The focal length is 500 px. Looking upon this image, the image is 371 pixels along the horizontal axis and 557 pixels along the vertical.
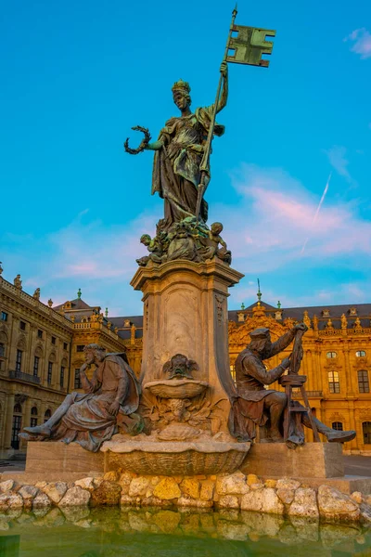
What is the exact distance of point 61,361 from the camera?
49.8 metres

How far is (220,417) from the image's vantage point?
7.30 metres

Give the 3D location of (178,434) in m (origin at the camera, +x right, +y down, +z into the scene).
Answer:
(-0.09, 2.13, 6.82)

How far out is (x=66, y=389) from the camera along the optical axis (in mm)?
50500

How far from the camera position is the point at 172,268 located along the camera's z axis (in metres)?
8.22

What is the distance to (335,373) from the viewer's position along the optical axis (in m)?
57.0

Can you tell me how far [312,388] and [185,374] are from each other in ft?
171

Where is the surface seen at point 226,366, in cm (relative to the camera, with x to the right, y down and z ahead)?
(66, 140, 798)

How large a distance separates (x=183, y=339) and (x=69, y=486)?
8.95 ft

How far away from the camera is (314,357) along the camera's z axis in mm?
57250

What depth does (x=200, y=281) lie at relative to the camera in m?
8.23

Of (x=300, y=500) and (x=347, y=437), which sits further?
(x=347, y=437)

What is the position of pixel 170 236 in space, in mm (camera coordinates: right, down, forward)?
(-268, -740, 8781)

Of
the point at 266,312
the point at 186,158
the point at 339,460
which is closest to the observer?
the point at 339,460

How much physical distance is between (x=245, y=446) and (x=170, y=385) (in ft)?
4.57

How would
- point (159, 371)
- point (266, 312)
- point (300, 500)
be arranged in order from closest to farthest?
point (300, 500) → point (159, 371) → point (266, 312)

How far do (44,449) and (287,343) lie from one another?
3.78 meters

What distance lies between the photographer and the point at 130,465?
628 cm

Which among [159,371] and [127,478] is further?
[159,371]

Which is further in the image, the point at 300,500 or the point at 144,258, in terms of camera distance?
the point at 144,258

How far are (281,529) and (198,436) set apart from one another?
87.5 inches

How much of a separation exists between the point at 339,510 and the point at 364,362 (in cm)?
5447

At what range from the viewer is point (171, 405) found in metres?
7.25
